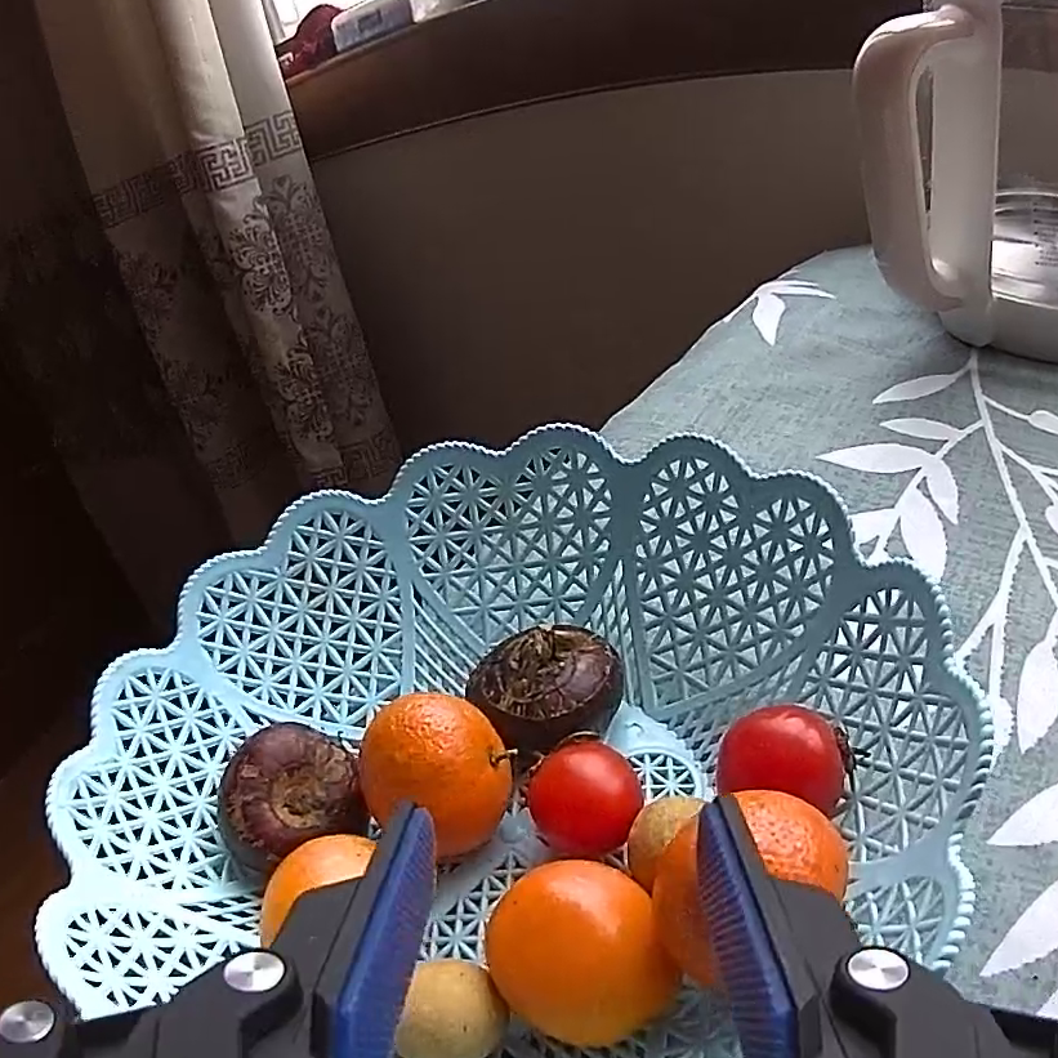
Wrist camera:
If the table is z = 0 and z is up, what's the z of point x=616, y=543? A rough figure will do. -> 0.02 m
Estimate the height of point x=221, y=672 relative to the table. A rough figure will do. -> 0.03 m
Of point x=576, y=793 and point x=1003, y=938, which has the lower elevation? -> Point x=1003, y=938
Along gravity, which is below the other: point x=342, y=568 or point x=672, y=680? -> Point x=672, y=680
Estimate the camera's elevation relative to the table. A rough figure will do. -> 0.17 m
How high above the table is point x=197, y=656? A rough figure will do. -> 0.04 m
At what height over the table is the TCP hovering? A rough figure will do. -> 0.06 m
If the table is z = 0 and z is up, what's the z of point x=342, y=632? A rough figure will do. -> 0.02 m
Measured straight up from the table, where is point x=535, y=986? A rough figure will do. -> 0.03 m
